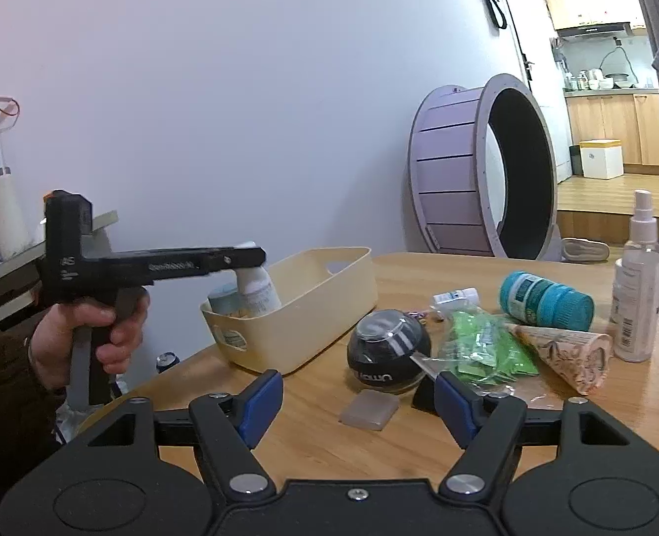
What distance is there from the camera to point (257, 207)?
105.6 cm

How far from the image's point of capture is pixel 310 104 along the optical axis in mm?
1121

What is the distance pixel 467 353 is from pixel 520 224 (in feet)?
5.278

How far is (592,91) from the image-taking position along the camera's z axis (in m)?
2.432

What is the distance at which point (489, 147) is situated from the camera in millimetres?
1641

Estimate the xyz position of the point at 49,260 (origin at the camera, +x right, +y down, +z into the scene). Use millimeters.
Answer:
(-221, -9, 229)

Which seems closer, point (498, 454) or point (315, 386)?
point (498, 454)

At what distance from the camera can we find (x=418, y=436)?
23.7 cm

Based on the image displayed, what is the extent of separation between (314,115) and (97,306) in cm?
103.2

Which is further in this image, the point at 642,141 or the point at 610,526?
the point at 642,141

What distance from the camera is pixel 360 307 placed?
17.00 inches

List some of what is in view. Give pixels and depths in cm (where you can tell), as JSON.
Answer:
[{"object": "wooden table", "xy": [645, 431]}, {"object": "green packet", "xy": [487, 352], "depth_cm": 27.0}, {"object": "grey eraser-like block", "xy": [369, 409], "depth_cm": 27.1}, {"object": "cream bin", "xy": [308, 302], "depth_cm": 36.7}, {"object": "patterned cone", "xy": [566, 352], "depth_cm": 21.9}, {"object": "upright spray bottle", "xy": [640, 278], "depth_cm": 20.2}]

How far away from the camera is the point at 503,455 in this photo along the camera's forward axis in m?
0.061

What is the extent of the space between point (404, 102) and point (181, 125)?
899 millimetres

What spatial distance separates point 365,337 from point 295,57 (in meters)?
1.076

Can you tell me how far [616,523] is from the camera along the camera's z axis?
3.0 centimetres

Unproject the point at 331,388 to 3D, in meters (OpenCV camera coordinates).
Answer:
(0.001, 0.109, 0.325)

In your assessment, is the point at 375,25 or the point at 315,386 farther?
the point at 375,25
